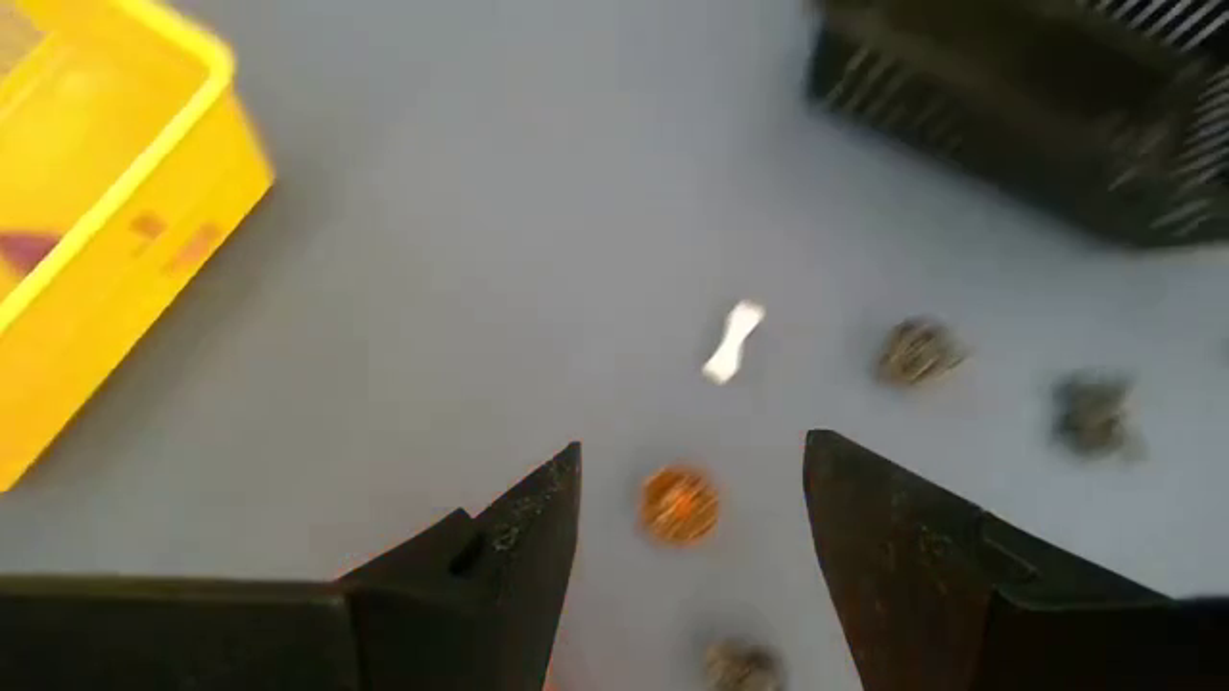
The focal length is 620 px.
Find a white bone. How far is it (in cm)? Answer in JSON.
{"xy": [732, 344], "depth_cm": 19.8}
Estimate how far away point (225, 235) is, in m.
0.198
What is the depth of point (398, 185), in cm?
20.8
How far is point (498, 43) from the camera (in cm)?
22.0
